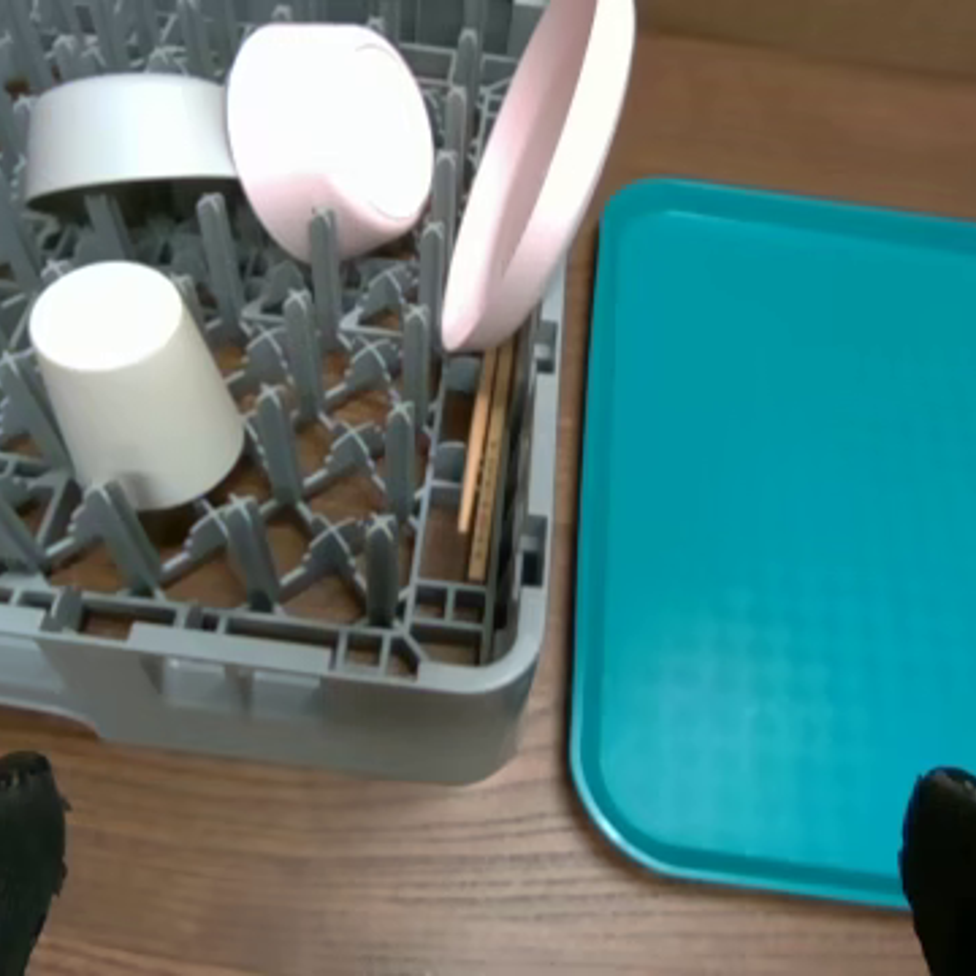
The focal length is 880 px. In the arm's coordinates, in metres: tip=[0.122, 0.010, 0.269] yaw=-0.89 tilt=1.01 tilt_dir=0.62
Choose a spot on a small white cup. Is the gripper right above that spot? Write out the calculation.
Small white cup: pixel (145, 408)
Going straight down, the gripper lands at: (404, 962)
Error right in the image: about -0.114 m
Error up in the image: about 0.184 m
Image right, in the arm's axes = (cos(yaw), sin(yaw)) = (cos(-0.89), sin(-0.89)) = (0.629, -0.777)
Image up, in the arm's axes = (-sin(yaw), cos(yaw)) = (0.777, 0.629)
Move = error right * image right + error up * image up = -0.114 * (0.629, -0.777) + 0.184 * (0.777, 0.629) = (0.071, 0.204) m
Target = tip + move = (0.122, 0.010) + (0.071, 0.204) = (0.193, 0.214) m
Distance to move = sqrt(0.071^2 + 0.204^2) = 0.216 m
Lined up (within 0.02 m)? 0.216 >= 0.02, so no
